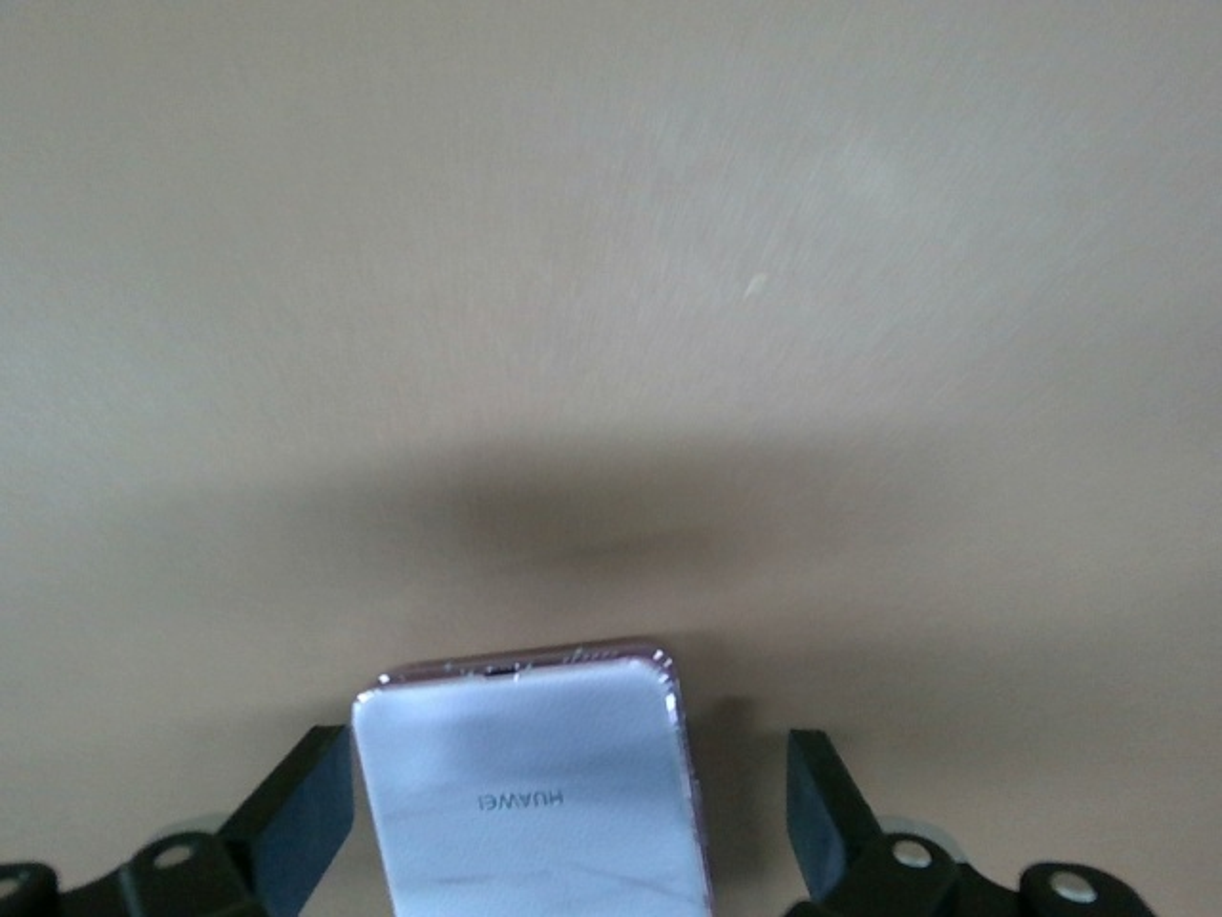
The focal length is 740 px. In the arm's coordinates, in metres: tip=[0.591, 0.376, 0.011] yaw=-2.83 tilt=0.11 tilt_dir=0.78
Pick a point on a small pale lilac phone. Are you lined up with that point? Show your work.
Small pale lilac phone: pixel (526, 791)
Going straight down, the gripper lands at: (570, 746)
Gap right in the image ≈ -0.009 m
Gap up in the image ≈ -0.010 m
Image right, in the arm's axes = (cos(yaw), sin(yaw)) = (cos(-2.83), sin(-2.83)) = (-0.952, -0.307)
Image up, in the arm's axes = (-sin(yaw), cos(yaw)) = (0.307, -0.952)
Move = gap right × image right + gap up × image up = -0.009 × (-0.952, -0.307) + (-0.010) × (0.307, -0.952) = (0.005, 0.012) m
Goal = tip + move = (0.591, 0.376) + (0.005, 0.012) = (0.596, 0.388) m
Distance to move = √(0.005² + 0.012²) = 0.013 m
Lined up (within 0.02 m)? 0.013 < 0.02, so yes
